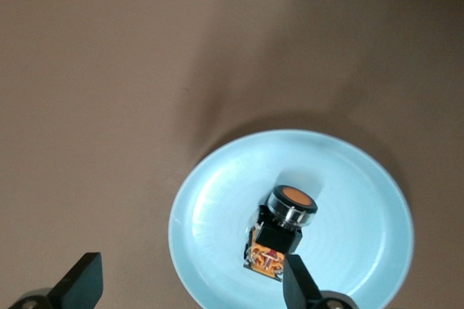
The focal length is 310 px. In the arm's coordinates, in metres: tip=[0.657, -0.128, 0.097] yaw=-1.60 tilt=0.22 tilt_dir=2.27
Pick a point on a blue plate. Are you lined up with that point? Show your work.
Blue plate: pixel (210, 224)
Spot straight below the gripper: (217, 206)
Offset right in the image ~ -0.007 m
Offset up in the image ~ -0.017 m
Image right, in the arm's axes = (cos(yaw), sin(yaw)) = (cos(-1.60), sin(-1.60)) = (-0.029, -1.000)
Image up, in the arm's axes = (-sin(yaw), cos(yaw)) = (1.000, -0.029)
Move = offset right * image right + offset up * image up = -0.007 * (-0.029, -1.000) + (-0.017) * (1.000, -0.029) = (-0.017, 0.007) m
New position = tip + move = (0.657, -0.128) + (-0.017, 0.007) = (0.640, -0.121) m
Distance to move = sqrt((-0.017)**2 + 0.007**2) = 0.018 m
Lined up (within 0.02 m)? 0.018 < 0.02, so yes
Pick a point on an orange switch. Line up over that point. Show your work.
Orange switch: pixel (280, 230)
Spot straight below the gripper: (217, 206)
Offset right in the image ~ 0.049 m
Offset up in the image ~ -0.008 m
Image right, in the arm's axes = (cos(yaw), sin(yaw)) = (cos(-1.60), sin(-1.60)) = (-0.029, -1.000)
Image up, in the arm's axes = (-sin(yaw), cos(yaw)) = (1.000, -0.029)
Move = offset right * image right + offset up * image up = 0.049 * (-0.029, -1.000) + (-0.008) * (1.000, -0.029) = (-0.009, -0.049) m
New position = tip + move = (0.657, -0.128) + (-0.009, -0.049) = (0.648, -0.177) m
Distance to move = sqrt((-0.009)**2 + (-0.049)**2) = 0.050 m
Lined up already (within 0.02 m)? 0.050 >= 0.02, so no
